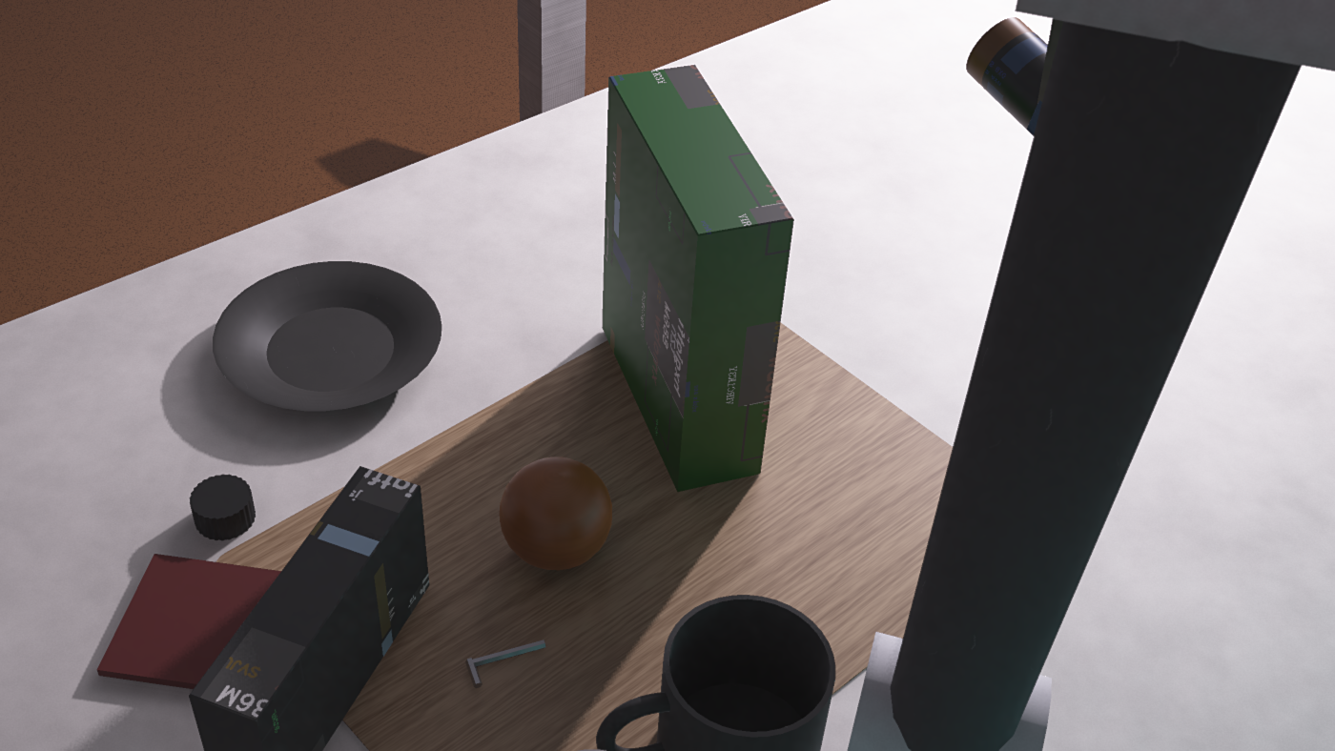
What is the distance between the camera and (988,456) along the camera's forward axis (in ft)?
1.591

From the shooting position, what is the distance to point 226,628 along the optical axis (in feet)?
2.845

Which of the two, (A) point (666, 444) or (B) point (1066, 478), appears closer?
(B) point (1066, 478)

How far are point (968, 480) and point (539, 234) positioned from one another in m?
0.691

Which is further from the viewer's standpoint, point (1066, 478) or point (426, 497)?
point (426, 497)

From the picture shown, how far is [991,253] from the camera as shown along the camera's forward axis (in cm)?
116.3

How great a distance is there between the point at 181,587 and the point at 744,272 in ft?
1.220

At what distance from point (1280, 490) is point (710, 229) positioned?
43.8cm

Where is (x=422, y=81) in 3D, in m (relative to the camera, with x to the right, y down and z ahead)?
(-0.437, -0.526, 2.742)

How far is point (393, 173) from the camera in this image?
119.9 centimetres

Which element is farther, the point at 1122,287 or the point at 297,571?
the point at 297,571

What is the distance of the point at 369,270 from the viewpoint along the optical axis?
1.086 meters

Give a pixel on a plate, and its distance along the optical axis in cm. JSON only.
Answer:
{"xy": [327, 335], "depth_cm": 105.4}

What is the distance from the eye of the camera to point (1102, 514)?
505mm

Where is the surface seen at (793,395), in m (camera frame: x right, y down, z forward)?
(0.085, 0.014, 1.037)

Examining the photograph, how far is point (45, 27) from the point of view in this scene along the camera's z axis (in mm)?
2812

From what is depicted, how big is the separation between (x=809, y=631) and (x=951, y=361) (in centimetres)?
33.2

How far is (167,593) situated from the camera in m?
0.883

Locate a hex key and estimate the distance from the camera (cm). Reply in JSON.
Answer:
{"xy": [499, 657], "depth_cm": 86.4}
